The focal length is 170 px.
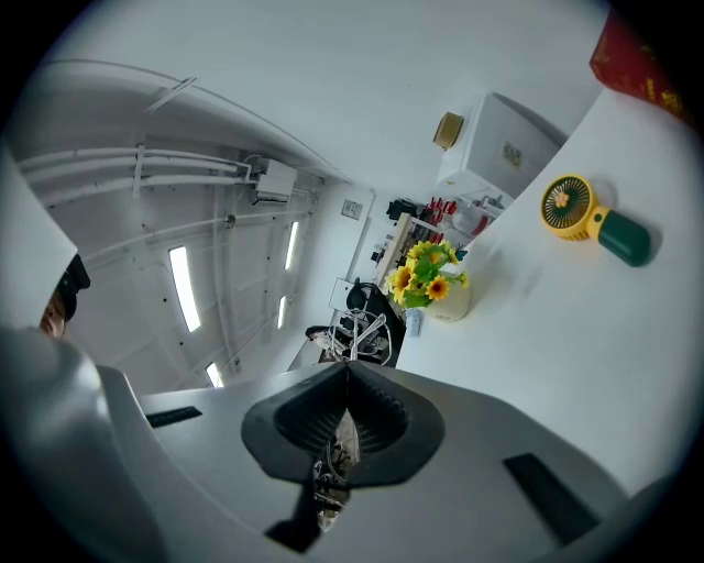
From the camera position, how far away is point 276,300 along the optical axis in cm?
536.1

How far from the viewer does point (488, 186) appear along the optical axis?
369 mm

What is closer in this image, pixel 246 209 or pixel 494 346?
pixel 494 346

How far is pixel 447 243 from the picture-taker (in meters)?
0.369

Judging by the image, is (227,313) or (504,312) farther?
(227,313)

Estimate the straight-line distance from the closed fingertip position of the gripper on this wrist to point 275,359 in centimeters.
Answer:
609.6

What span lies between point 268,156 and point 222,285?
8.735 feet

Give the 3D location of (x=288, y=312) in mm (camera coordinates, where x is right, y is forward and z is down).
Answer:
(-2392, 6065, 1081)

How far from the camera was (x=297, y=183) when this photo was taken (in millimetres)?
3594

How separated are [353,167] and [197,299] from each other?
3668 mm

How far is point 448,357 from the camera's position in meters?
0.310

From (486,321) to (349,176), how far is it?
12.361 ft

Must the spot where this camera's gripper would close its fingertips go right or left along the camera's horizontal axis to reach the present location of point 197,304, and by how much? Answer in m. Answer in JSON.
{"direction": "left", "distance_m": 3.009}

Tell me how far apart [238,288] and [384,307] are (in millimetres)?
3735

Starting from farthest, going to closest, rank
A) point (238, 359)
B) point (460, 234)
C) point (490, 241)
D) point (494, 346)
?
point (238, 359)
point (460, 234)
point (490, 241)
point (494, 346)

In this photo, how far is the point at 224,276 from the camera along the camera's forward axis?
2942mm

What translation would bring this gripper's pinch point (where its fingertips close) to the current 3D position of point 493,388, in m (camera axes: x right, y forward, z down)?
(0.209, 0.065, 0.096)

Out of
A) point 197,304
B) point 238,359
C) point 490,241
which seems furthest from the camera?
point 238,359

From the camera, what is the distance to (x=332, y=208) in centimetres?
485.0

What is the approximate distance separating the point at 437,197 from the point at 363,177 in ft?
5.015

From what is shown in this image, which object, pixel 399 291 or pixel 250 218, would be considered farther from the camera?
pixel 250 218

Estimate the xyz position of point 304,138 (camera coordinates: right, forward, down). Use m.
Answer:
(-0.498, 1.379, -1.536)

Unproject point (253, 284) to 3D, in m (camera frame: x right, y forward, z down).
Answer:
(-2.646, 4.120, -0.005)

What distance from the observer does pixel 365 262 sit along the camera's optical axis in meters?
5.341

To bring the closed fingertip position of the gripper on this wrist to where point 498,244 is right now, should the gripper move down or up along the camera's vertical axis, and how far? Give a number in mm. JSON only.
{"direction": "up", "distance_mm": 134}

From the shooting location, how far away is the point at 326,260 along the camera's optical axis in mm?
5509

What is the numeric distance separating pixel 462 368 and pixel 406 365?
253 millimetres
